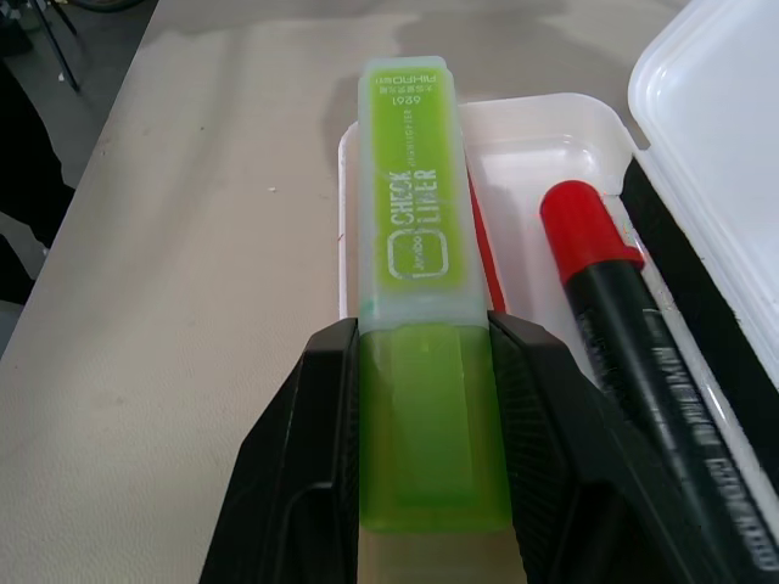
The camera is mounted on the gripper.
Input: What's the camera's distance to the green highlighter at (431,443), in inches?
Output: ~3.1 inches
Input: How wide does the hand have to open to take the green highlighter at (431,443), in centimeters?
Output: ~2.4 centimeters
